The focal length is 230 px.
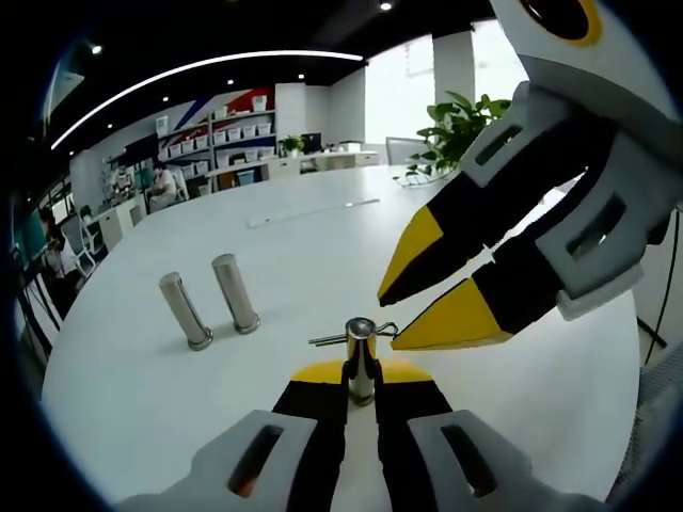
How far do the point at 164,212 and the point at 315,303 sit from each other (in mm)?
843

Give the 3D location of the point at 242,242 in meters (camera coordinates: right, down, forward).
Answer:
(-0.181, -0.030, 0.326)

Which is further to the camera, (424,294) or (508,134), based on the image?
(424,294)

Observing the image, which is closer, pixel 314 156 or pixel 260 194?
pixel 260 194

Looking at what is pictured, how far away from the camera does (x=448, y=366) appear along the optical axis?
0.451ft

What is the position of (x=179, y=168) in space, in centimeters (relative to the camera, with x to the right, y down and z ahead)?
(-372.6, -197.2, 336.5)

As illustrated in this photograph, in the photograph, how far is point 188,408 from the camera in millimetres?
97

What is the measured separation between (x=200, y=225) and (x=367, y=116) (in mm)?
4317

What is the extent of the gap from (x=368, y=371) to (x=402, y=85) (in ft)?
13.090

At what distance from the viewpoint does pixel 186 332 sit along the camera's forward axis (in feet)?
0.450

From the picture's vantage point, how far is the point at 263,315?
187 millimetres

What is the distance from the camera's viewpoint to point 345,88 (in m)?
3.971

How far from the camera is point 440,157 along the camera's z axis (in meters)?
0.645

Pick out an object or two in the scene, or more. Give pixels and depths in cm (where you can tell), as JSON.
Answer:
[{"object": "thin bent-wire cotter pin", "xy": [334, 339]}, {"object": "short silver cylindrical metal pin", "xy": [363, 353], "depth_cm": 9.6}]

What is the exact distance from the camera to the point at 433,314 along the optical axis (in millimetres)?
76

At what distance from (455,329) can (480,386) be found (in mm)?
95

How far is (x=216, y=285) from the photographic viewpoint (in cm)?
22.6

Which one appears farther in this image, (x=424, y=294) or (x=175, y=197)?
(x=175, y=197)
